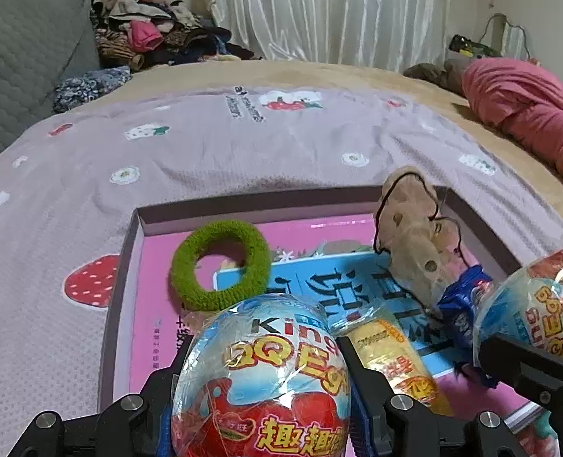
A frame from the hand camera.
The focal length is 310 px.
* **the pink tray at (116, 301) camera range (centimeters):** 16.7
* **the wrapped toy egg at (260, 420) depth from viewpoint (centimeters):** 5.8
